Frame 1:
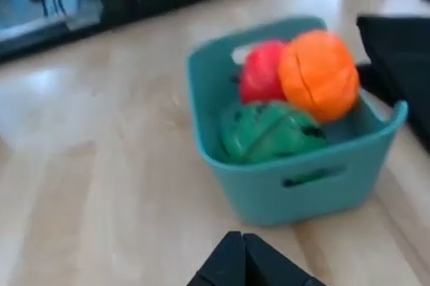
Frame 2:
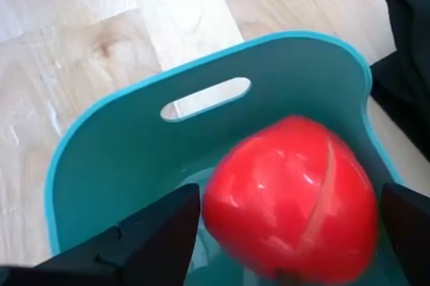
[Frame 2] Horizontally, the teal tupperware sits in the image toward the left.
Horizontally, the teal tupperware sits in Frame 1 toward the right.
